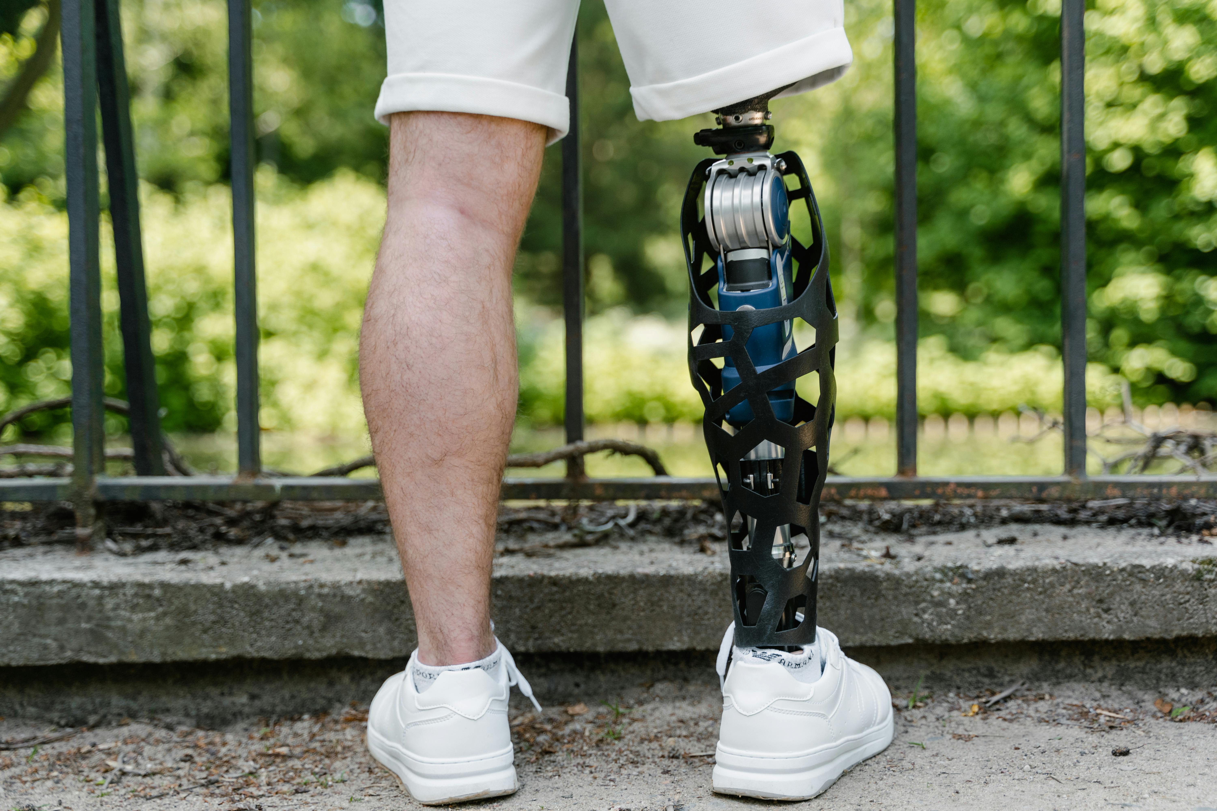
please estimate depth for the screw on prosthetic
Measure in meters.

About 1.014m.

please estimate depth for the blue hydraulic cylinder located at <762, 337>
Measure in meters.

About 1.012m.

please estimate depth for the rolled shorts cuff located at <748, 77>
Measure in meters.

About 0.955m.

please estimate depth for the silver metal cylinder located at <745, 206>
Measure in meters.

About 1.002m.

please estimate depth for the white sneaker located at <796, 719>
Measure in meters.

About 0.998m.

